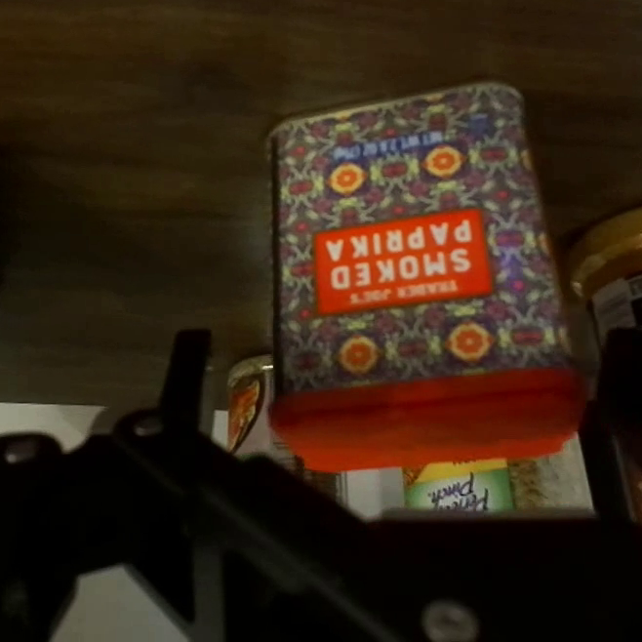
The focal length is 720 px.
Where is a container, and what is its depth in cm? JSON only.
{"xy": [426, 377], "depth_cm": 13.9}
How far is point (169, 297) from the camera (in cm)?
27.1
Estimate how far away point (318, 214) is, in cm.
16.1
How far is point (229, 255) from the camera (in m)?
0.241
